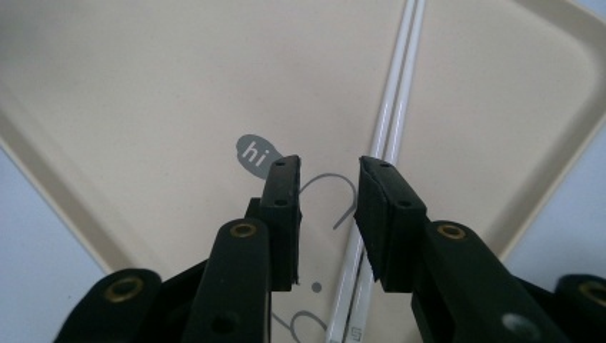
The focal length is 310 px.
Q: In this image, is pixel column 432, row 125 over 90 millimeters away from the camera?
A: yes
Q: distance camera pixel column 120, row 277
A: Its depth is about 62 millimeters.
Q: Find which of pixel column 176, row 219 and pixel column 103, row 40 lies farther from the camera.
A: My answer is pixel column 103, row 40.
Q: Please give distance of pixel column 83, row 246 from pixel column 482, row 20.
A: Approximately 251 millimeters.
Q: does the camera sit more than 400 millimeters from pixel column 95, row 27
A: no
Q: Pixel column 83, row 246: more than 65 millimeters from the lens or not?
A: yes
